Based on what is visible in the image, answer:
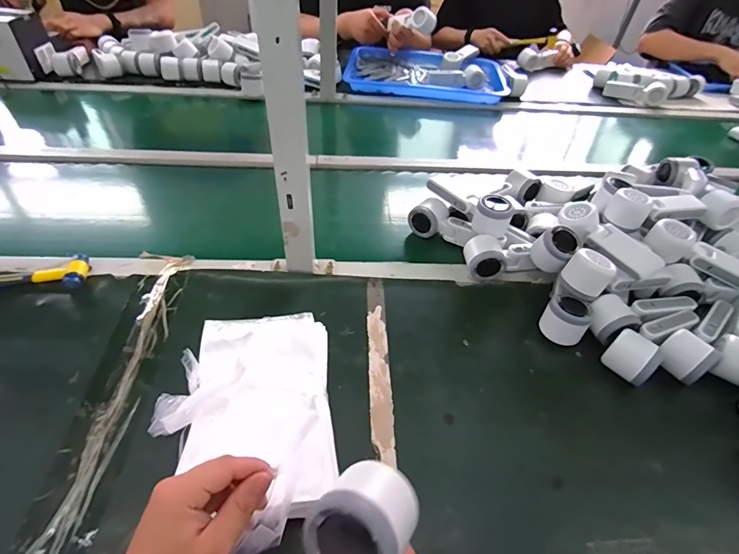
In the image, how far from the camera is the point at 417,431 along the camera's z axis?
484 mm

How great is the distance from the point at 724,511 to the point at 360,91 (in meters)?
1.130

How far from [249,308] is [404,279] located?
239 mm

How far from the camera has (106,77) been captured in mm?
1135

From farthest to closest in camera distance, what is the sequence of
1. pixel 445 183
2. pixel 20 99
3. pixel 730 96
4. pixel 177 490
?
1. pixel 730 96
2. pixel 20 99
3. pixel 445 183
4. pixel 177 490

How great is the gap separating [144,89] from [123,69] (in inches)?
3.37

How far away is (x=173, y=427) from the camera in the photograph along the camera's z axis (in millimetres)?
414

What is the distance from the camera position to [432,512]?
1.396ft

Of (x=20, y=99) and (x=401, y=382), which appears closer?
(x=401, y=382)

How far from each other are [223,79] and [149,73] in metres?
0.225

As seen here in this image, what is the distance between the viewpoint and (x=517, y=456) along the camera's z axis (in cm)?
46.6

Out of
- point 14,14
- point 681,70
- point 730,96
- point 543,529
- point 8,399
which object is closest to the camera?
point 543,529

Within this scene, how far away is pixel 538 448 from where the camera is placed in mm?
476

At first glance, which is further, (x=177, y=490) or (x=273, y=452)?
(x=273, y=452)

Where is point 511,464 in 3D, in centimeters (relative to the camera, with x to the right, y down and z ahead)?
(15.9, 20.9, 46.0)

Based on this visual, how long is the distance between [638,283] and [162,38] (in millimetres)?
1308

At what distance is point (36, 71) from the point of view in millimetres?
1102

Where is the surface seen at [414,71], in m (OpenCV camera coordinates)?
(0.141, -0.639, 1.277)

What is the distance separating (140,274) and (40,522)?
34.1 centimetres

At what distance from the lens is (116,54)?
1142 millimetres

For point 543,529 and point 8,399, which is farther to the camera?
point 8,399

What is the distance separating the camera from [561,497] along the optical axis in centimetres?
44.2

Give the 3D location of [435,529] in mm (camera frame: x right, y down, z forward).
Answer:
(67, 255, 415)
